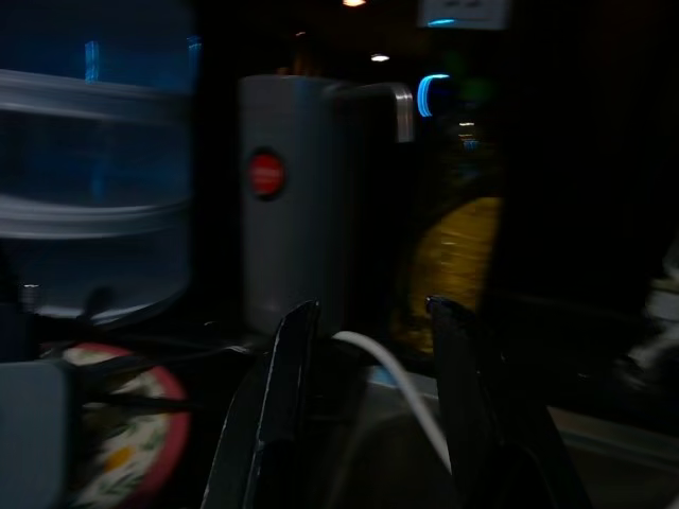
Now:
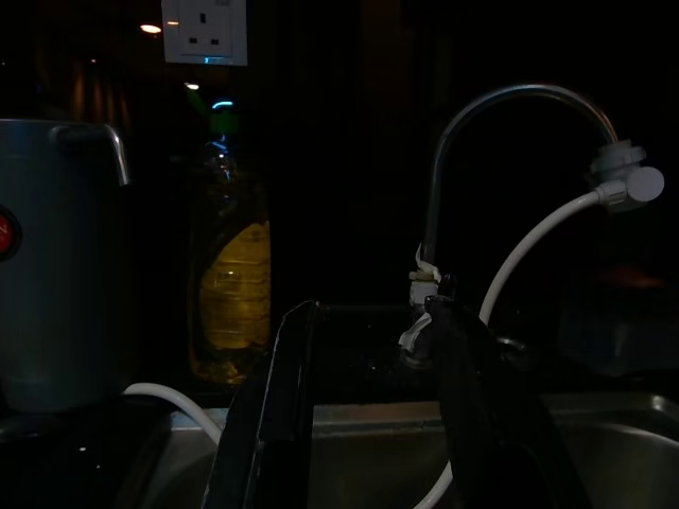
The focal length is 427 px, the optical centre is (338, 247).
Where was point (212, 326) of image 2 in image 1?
[420, 293]
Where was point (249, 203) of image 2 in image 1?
[484, 176]
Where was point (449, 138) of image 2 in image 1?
out of view
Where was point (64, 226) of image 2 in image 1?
[317, 177]
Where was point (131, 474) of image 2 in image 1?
[342, 411]
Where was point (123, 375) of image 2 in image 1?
[335, 322]
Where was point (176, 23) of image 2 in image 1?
out of view
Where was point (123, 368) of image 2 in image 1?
[337, 314]
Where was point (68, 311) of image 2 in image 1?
[306, 253]
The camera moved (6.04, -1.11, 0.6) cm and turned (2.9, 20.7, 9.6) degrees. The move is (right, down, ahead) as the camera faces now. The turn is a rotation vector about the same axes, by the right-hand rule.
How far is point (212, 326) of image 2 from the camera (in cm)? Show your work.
Same point in image 1: (420, 293)
Lens distortion: small
Corrected for the turn = (420, 293) rotated by (-2.9, -20.7, -9.6) degrees = (273, 313)
Parallax in x = 273 − 212 = 61 px
Pixels from centre = 273 − 338 = -65 px
Depth = (focal length × move right − pixels from centre × move ahead) / parallax = (427 × 6.04 − (-65) × 0.6) / 61 = (2579.08 − (-39)) / 61 = 2618.08 / 61 = 42.9 cm
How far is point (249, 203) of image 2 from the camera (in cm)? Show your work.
Same point in image 1: (484, 176)
Lens distortion: small
Corrected for the turn = (484, 176) rotated by (-2.9, -20.7, -9.6) degrees = (313, 192)
Parallax in x = 313 − 249 = 64 px
Pixels from centre = 313 − 338 = -25 px
Depth = (focal length × move right − pixels from centre × move ahead) / parallax = (427 × 6.04 − (-25) × 0.6) / 64 = (2579.08 − (-15)) / 64 = 2594.08 / 64 = 40.5 cm
